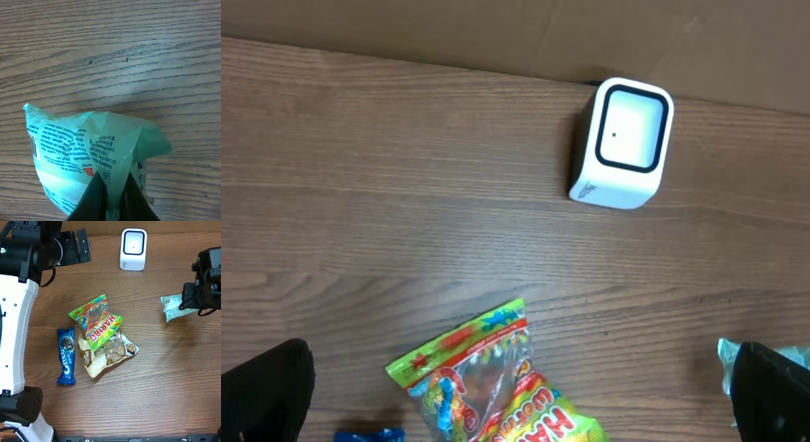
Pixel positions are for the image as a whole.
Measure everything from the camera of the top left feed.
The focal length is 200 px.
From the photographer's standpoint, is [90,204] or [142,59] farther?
[142,59]

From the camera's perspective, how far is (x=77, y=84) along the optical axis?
220 millimetres

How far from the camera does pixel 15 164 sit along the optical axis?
239 mm

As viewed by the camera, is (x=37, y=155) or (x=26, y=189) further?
(x=26, y=189)

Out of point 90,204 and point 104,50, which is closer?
point 90,204

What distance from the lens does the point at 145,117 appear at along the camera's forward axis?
0.210m

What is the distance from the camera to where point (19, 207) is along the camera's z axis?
242 millimetres

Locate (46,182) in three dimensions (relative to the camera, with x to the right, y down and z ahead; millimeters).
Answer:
(-39, 43, 120)

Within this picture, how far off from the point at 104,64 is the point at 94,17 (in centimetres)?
5.1

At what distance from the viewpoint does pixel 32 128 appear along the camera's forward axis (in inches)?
4.98

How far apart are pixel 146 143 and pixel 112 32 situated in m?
0.155

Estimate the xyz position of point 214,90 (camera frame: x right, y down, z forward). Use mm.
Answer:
(104, -20, 197)

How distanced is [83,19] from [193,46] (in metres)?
0.118

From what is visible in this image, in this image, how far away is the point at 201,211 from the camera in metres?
0.207

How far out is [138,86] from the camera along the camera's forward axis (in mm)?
209

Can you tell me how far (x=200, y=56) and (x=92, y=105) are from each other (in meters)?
0.121

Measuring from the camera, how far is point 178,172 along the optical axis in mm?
208
